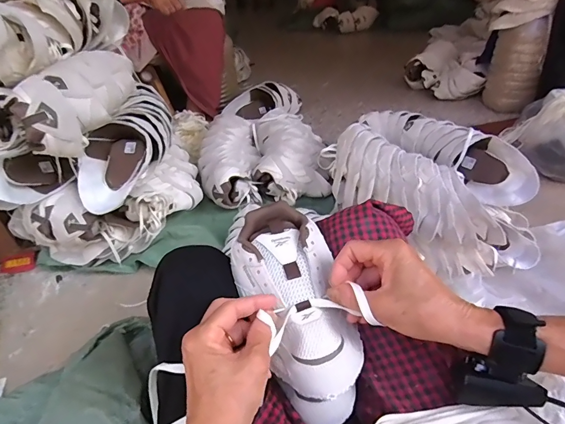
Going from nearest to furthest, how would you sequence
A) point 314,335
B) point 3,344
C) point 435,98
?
1. point 314,335
2. point 3,344
3. point 435,98

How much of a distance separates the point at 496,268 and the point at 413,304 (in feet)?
2.273

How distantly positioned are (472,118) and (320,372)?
1.323 meters

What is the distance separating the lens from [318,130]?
1388mm

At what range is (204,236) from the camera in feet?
3.304

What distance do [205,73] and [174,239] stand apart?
666 millimetres

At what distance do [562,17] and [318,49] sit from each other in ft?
4.711

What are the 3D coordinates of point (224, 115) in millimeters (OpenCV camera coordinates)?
(-189, -313, 1177)

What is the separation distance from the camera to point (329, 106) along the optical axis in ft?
5.176

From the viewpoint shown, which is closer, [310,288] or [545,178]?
[310,288]

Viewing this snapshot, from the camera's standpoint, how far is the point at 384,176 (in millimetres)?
824

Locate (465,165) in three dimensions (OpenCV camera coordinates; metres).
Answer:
(0.446, -0.114, 0.882)

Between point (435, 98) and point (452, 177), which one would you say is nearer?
point (452, 177)

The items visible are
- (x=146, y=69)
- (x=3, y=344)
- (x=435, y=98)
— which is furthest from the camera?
(x=435, y=98)

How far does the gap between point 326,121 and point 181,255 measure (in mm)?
1148

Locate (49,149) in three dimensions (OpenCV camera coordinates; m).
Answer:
(-0.436, -0.117, 0.674)

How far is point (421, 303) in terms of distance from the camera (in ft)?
1.009

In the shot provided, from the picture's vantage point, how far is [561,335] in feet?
0.916

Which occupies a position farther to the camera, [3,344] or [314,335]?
[3,344]

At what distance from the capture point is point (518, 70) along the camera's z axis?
126.0 cm

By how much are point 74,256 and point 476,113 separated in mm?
1407

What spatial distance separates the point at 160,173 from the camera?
0.929 metres

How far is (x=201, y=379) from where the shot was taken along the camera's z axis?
289 millimetres
